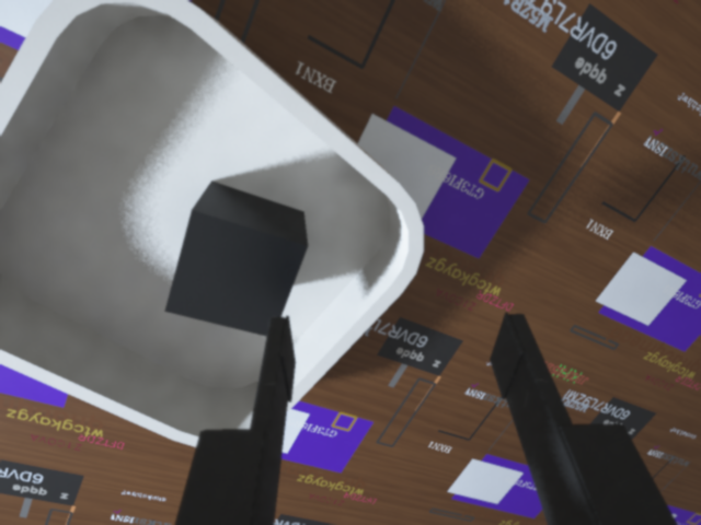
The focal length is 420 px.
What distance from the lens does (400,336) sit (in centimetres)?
22.1

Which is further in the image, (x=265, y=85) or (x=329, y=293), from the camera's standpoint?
(x=329, y=293)

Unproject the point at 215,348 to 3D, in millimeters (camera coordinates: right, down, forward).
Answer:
(-66, 42, 205)

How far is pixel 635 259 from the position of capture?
0.221m

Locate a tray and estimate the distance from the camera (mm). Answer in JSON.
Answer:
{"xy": [128, 190], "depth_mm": 170}

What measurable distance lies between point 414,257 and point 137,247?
0.117m

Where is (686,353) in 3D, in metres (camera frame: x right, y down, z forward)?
(0.203, 0.055, 0.255)

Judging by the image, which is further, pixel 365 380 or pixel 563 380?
pixel 563 380

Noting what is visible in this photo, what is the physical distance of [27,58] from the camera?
0.121 meters

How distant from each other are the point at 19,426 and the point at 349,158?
0.215 metres

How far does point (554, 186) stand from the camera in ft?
0.648

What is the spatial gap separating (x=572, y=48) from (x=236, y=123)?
0.459 ft

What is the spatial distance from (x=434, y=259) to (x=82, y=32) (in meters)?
0.160

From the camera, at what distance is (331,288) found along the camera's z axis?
200 millimetres

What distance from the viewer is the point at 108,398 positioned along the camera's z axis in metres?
0.172

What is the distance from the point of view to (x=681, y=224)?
0.216 m

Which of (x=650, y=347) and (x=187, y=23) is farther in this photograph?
(x=650, y=347)

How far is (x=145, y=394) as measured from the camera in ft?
0.610

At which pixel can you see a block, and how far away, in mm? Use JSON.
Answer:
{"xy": [238, 259], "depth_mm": 146}
